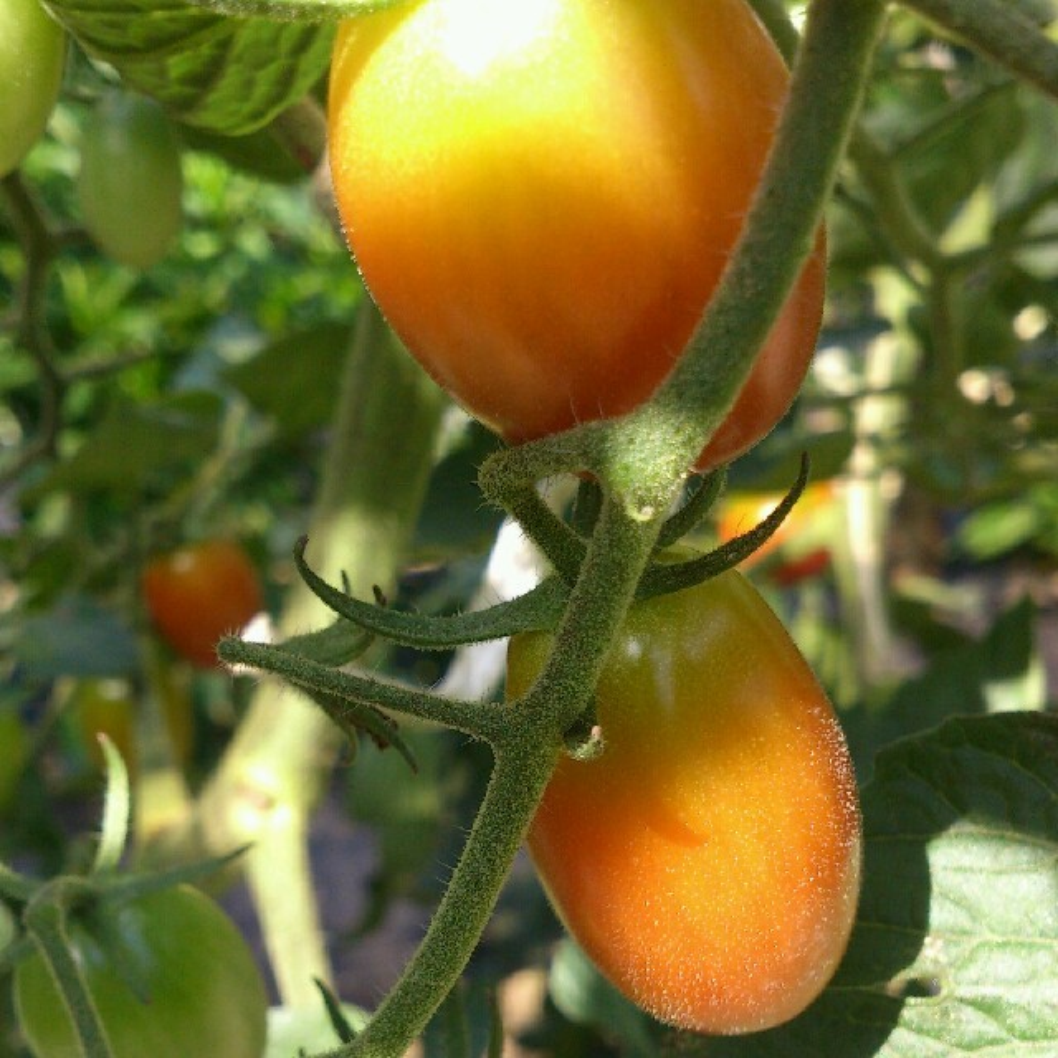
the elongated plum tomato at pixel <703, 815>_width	3 centimeters
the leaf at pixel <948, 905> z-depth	22 centimeters
